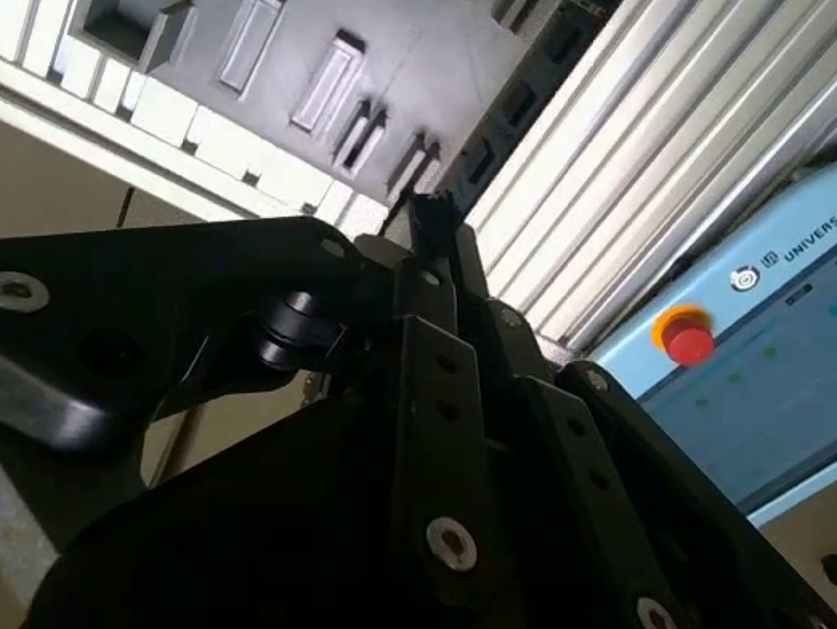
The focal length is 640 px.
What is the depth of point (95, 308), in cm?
7.5
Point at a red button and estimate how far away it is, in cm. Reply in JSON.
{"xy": [690, 342], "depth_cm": 38.2}
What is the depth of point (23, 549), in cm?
6.2
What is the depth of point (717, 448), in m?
0.46
